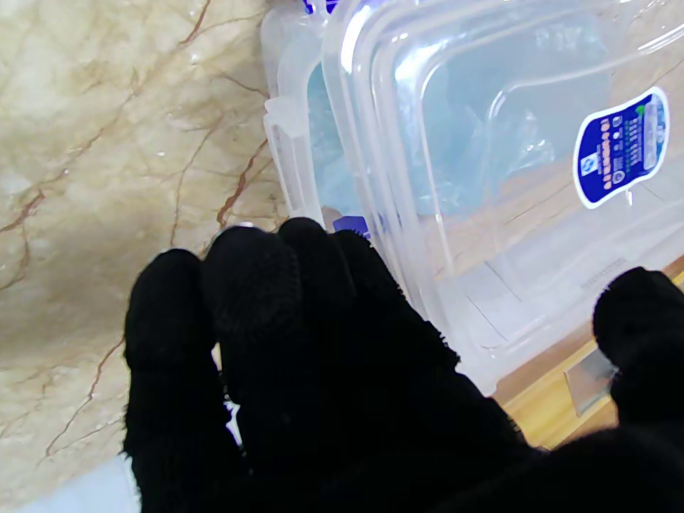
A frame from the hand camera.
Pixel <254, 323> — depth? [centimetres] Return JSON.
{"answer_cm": 8.3}
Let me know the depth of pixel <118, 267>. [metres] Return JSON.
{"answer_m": 0.250}
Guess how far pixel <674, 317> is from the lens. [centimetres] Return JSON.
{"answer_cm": 7.7}
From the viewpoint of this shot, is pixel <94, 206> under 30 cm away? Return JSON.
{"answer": true}
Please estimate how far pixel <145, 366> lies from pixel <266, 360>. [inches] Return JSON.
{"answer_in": 1.2}
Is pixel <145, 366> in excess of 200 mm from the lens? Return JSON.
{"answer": false}
